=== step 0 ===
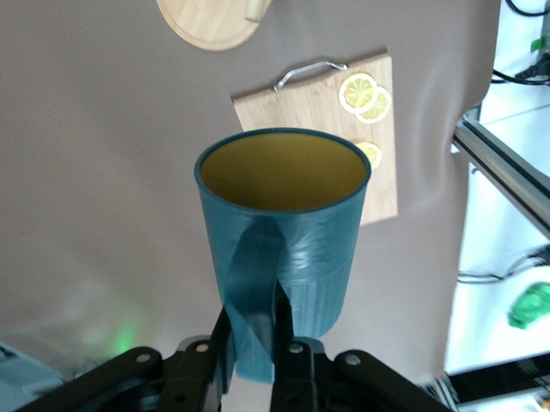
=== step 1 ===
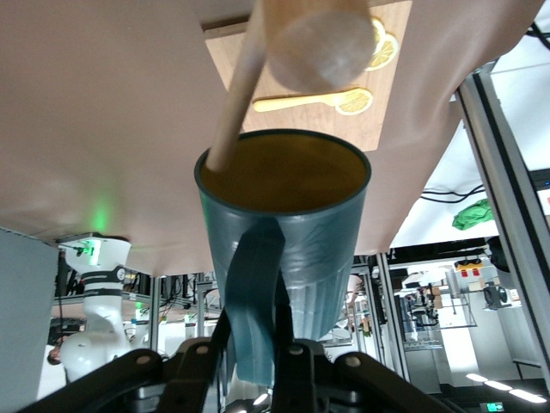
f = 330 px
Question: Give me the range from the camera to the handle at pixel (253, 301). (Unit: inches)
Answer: 5

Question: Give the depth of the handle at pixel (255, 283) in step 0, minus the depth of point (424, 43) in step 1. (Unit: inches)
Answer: -12

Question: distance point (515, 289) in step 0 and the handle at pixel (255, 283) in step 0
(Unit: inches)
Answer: 45

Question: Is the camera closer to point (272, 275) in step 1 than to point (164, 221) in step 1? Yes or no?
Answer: Yes.

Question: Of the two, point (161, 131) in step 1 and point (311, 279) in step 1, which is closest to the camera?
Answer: point (311, 279) in step 1

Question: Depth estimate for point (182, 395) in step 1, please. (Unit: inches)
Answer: 3

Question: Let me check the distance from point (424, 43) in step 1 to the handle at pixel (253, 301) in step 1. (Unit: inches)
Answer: 18

